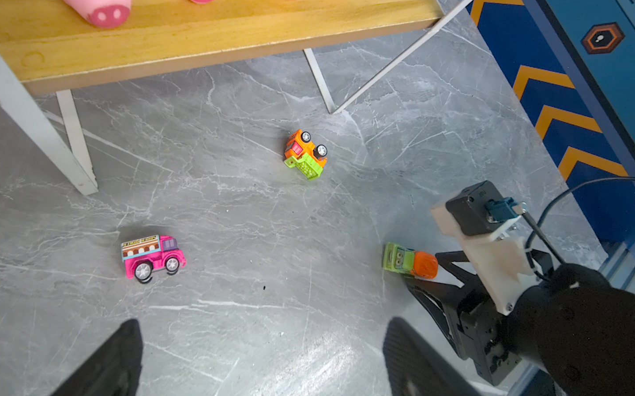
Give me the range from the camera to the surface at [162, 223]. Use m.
0.258 m.

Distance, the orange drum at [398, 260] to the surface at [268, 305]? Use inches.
6.3 in.

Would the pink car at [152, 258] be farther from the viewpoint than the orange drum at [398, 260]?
No.

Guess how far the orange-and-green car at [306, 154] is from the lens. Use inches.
12.5 in.

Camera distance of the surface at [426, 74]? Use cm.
48.9 cm.

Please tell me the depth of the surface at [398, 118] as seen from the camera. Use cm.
43.7 cm.

